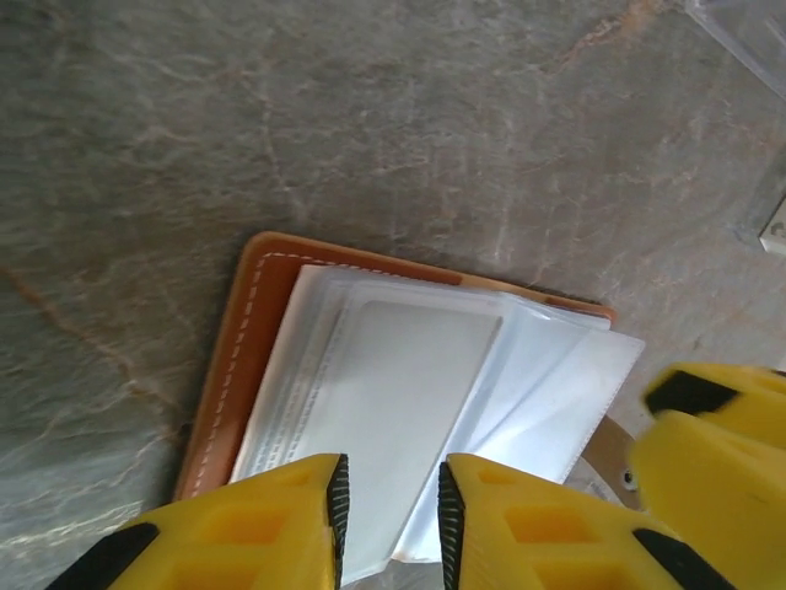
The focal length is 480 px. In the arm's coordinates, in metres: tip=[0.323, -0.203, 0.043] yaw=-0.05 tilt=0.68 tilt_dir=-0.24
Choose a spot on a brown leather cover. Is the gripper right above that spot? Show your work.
Brown leather cover: at (274, 257)
Where the gripper would land: (334, 412)
Offset right in the image ≈ -0.006 m
Offset up in the image ≈ 0.039 m
Image right, in the arm's axes = (cos(yaw), sin(yaw)) = (cos(-0.05), sin(-0.05)) = (0.999, -0.050)
Image up, in the arm's axes = (-sin(yaw), cos(yaw)) = (0.050, 0.999)
Move = offset right * image right + offset up * image up = -0.006 * (0.999, -0.050) + 0.039 * (0.050, 0.999) = (-0.004, 0.039) m
Target = tip + move = (0.323, -0.203) + (-0.004, 0.039) = (0.319, -0.164) m
Distance to move = sqrt((-0.004)^2 + 0.039^2) = 0.039 m
Lined up (within 0.02 m)? 0.039 >= 0.02, so no
